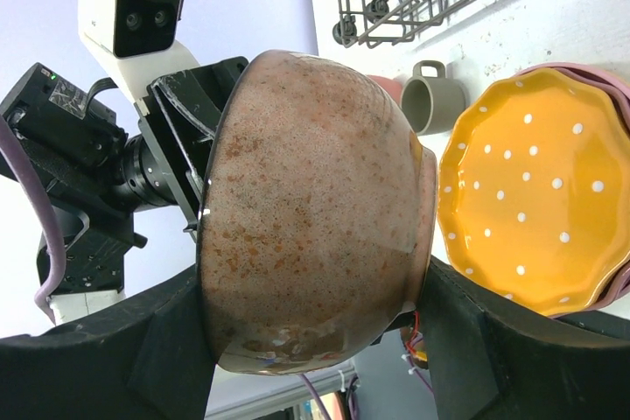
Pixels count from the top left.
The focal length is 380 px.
Which side of the image has the handle near [429, 63] in it, right or left?
Right.
Which border of the image, left or right, is farther from the scalloped orange white-dotted plate near [542, 170]?
Left.
